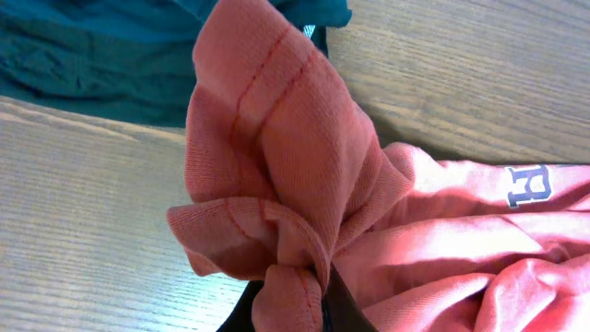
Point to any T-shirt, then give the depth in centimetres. [276, 138], 9.4 cm
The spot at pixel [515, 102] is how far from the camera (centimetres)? 28.0
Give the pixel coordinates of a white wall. Not in view.
